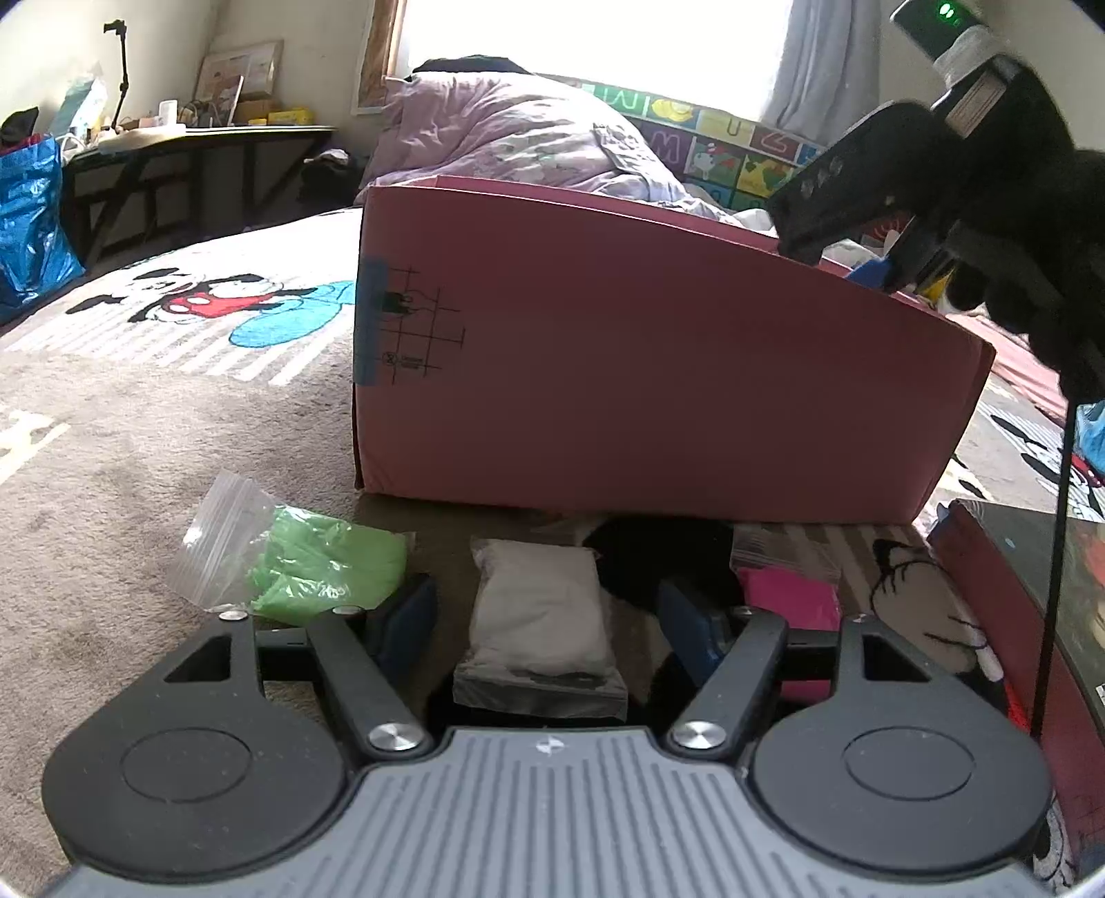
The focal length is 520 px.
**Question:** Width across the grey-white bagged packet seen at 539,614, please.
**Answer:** 0.038 meters.

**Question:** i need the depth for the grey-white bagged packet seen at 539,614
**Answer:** 0.133 meters.

